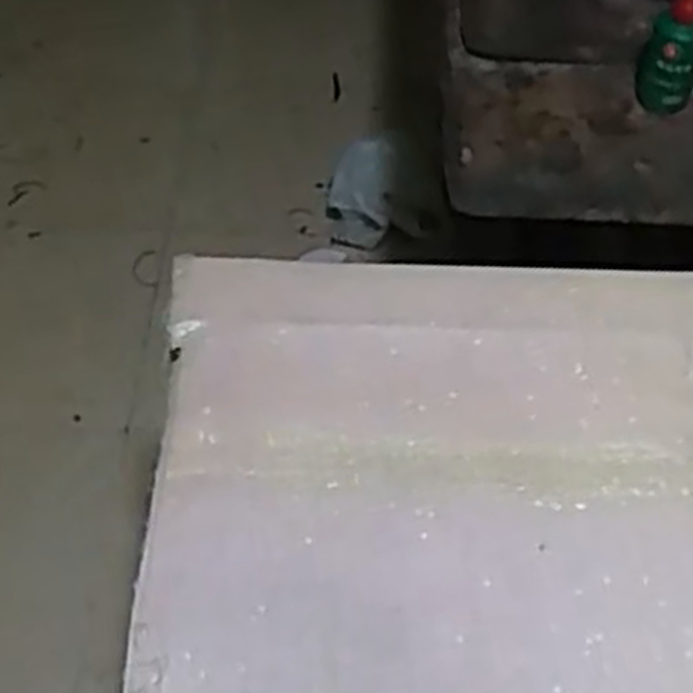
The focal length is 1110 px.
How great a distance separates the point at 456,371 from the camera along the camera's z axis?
70.0cm

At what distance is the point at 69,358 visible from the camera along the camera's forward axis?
5.303 ft

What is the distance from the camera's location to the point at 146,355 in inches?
62.99

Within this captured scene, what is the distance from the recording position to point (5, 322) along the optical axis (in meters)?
1.66

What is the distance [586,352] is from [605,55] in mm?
316

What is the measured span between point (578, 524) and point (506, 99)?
0.38 m

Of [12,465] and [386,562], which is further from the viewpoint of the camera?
[12,465]

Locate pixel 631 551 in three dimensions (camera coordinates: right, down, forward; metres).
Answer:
(0.158, 0.112, 0.628)

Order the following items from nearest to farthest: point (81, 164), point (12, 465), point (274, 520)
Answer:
point (274, 520) → point (12, 465) → point (81, 164)

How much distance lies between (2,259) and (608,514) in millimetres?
1314

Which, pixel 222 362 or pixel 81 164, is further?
pixel 81 164

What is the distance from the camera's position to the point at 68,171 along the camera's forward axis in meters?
1.85

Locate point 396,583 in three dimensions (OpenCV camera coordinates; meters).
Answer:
(0.027, 0.128, 0.616)

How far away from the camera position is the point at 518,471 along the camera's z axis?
2.173ft

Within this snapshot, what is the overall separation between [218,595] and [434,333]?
0.712ft

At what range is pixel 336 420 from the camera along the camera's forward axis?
0.69 meters

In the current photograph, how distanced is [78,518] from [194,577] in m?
0.86

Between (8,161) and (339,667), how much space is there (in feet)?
4.70

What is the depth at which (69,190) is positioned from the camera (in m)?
1.82

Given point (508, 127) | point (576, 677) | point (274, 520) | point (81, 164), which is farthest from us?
point (81, 164)

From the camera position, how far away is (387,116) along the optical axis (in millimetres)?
1835

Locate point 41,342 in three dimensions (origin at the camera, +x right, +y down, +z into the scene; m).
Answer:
(-0.446, -0.007, 1.635)

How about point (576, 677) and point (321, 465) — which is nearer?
point (576, 677)
